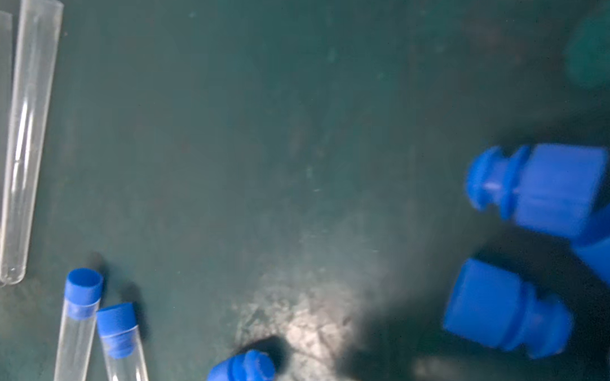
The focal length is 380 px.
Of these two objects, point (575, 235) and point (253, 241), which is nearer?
point (575, 235)

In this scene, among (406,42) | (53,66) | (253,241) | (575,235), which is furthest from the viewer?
(53,66)

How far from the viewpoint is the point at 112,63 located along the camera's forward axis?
6.23 inches

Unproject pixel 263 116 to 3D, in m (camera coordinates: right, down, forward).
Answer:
(-0.014, -0.021, 0.124)

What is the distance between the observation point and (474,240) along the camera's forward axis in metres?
0.097

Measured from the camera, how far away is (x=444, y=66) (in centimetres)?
9.9

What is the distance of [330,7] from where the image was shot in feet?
0.369

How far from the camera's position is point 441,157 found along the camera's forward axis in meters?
0.100

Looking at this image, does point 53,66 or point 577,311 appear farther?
point 53,66

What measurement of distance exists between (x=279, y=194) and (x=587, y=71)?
7.6 cm

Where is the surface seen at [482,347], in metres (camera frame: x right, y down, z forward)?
(0.043, 0.037, 0.096)

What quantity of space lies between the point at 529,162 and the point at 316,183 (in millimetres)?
53

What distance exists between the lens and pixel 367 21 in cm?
10.8

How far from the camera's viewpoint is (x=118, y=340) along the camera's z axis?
0.150 metres

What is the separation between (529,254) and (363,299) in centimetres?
4.1

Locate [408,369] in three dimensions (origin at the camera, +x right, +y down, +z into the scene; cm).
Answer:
(2.8, 4.6, 10.4)

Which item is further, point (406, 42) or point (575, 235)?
point (406, 42)

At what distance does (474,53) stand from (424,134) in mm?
19

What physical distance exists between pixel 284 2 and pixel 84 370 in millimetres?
192

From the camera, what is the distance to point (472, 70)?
97mm

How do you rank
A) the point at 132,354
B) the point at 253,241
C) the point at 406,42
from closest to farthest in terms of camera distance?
the point at 406,42 → the point at 253,241 → the point at 132,354

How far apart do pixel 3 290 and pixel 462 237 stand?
0.283 meters

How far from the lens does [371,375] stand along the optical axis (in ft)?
0.358
